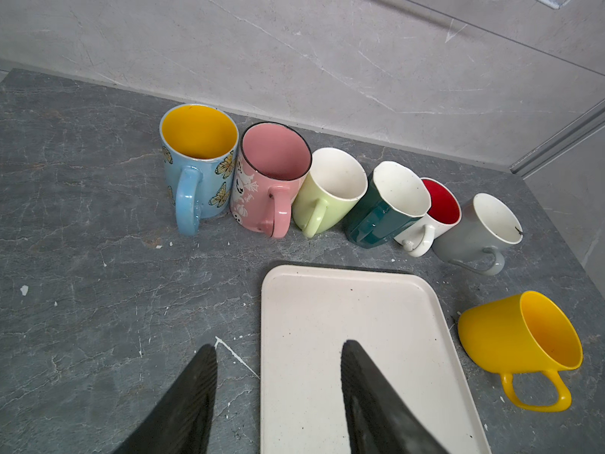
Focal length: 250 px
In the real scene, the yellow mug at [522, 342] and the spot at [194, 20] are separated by 0.599 metres, point to point.
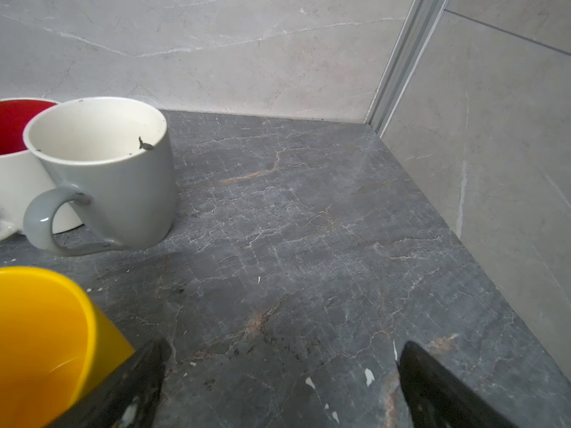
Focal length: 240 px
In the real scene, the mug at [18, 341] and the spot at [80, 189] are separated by 0.080 metres, point to point.
